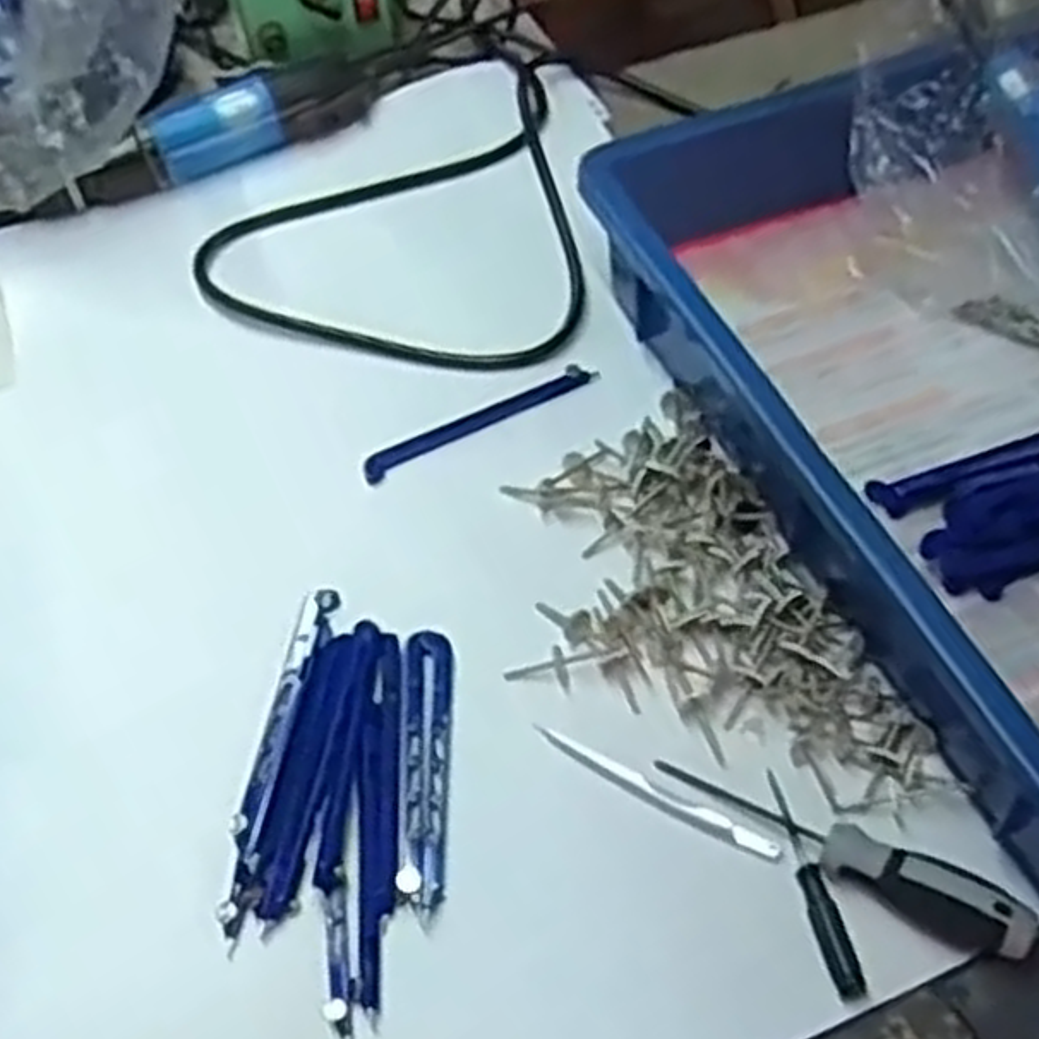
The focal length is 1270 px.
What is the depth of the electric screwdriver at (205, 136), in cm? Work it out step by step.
Opposite edges: (33, 213), (376, 91)
True span across the view ≈ 20.2 cm
Span in the image = √((376 - 33)² + (213 - 91)²) = 364 px
Distance = focal length × true span / span in the image = 1270 × 20.2 / 364 = 70.5 cm
